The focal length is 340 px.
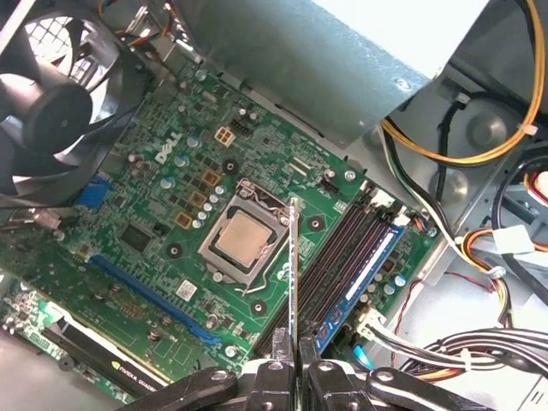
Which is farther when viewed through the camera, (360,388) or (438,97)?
(438,97)

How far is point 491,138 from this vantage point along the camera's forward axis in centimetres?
25.9

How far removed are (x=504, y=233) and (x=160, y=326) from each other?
214mm

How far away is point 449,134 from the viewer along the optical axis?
0.26 m

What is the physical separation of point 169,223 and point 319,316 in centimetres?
13.0

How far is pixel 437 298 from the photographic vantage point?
26.7cm

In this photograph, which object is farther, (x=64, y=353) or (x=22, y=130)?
(x=64, y=353)

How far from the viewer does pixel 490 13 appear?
21.5 cm

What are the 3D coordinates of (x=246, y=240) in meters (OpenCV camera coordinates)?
(-0.019, 0.022, 0.247)

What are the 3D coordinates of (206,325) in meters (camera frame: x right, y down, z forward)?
(-0.047, 0.083, 0.243)

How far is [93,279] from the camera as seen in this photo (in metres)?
0.22

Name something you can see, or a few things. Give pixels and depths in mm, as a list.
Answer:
- CPU socket (241, 239): 247 mm
- graphics card (112, 354): 183 mm
- black fan (51, 103): 141 mm

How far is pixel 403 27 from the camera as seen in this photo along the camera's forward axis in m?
0.11

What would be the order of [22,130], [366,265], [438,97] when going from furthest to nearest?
[438,97]
[366,265]
[22,130]

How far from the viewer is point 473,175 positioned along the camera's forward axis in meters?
0.26

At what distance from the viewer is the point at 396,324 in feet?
0.85

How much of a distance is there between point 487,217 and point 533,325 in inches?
3.18

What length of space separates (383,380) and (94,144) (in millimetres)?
192
